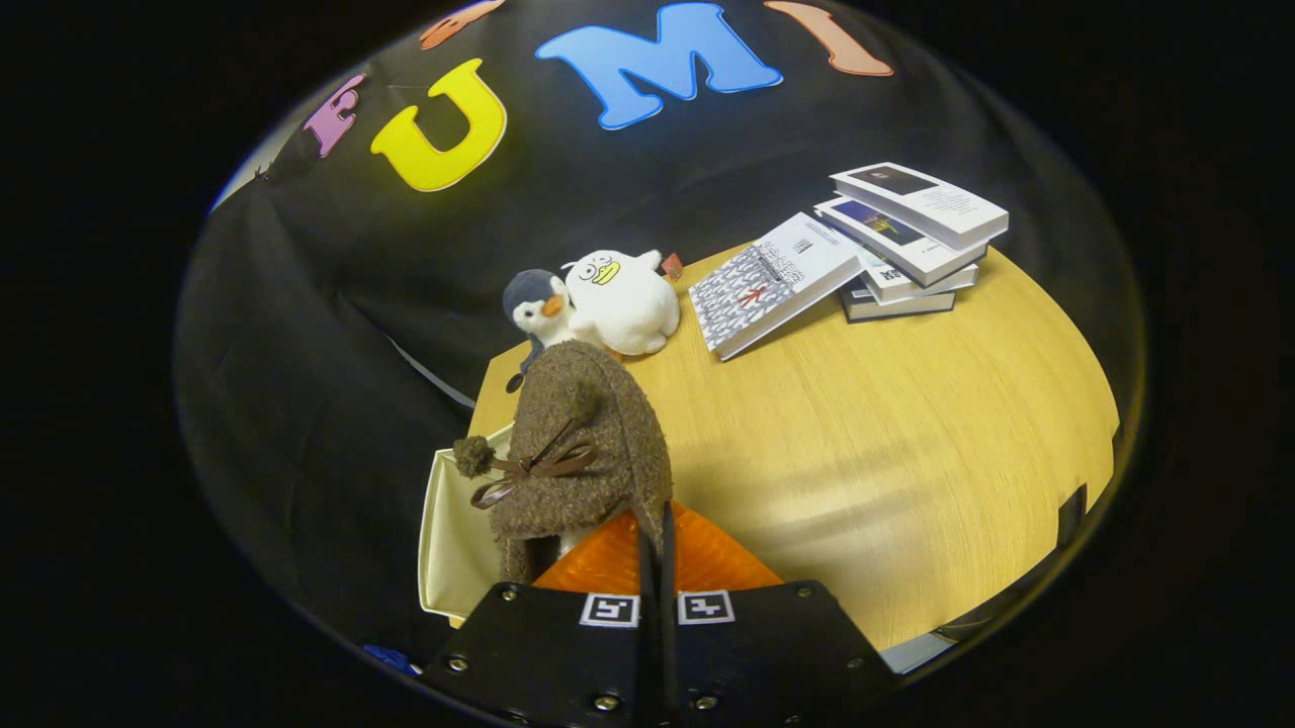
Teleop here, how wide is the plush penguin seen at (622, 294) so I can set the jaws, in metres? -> 0.155 metres
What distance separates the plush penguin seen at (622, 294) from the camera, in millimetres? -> 463 millimetres
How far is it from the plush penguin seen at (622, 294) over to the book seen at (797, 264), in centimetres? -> 25.0 centimetres
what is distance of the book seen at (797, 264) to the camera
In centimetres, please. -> 39.3 centimetres
